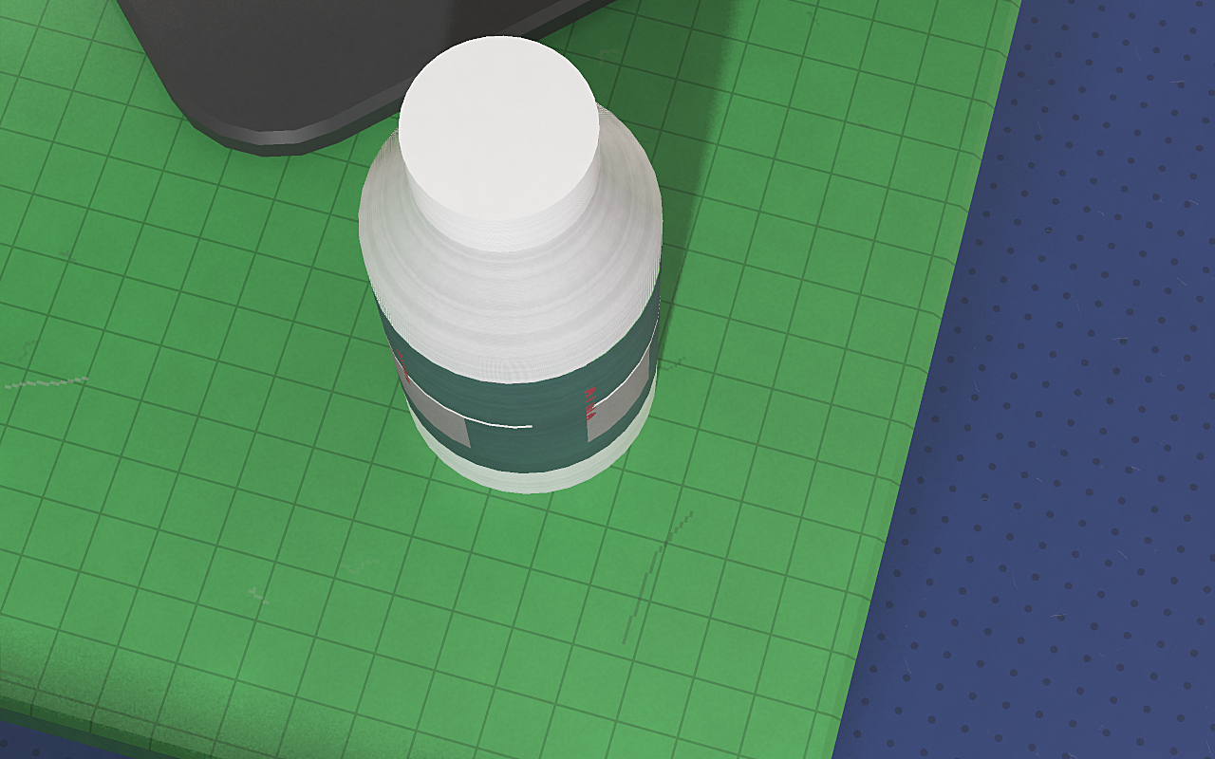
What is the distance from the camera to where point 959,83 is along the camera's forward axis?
0.474 m

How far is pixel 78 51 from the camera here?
1.566 feet

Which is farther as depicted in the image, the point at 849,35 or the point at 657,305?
the point at 849,35

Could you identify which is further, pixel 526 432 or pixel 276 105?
pixel 276 105

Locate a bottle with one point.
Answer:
[516,267]

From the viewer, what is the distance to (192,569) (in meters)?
0.443

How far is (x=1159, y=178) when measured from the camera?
48.30 inches

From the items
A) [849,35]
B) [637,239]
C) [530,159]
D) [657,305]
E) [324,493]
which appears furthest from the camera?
[849,35]

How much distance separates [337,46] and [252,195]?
0.114 ft

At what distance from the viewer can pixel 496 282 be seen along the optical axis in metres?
0.358

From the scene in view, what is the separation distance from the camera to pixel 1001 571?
1162 mm

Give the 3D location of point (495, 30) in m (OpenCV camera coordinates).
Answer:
(-0.023, -0.071, 0.467)

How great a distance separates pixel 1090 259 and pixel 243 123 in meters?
0.820

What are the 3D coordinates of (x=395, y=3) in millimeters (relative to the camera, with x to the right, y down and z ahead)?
(-43, -77, 469)

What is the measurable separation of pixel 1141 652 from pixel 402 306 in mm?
846

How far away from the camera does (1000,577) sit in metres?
1.161

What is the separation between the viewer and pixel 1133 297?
1.206m

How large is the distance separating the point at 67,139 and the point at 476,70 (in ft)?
0.506
